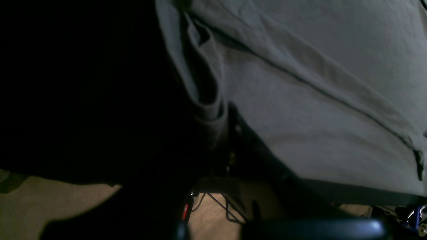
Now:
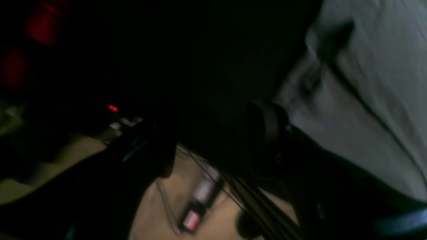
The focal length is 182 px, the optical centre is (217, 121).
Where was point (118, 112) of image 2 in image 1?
moved
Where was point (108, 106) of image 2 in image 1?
moved
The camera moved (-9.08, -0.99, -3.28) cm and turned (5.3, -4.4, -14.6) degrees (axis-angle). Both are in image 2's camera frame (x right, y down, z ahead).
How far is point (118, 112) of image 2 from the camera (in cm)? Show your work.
Match in image 1: it moved, so can't triangulate
Estimated depth ≈ 11.1 cm
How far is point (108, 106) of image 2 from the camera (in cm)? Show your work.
Match in image 1: it moved, so can't triangulate
Estimated depth ≈ 10.9 cm
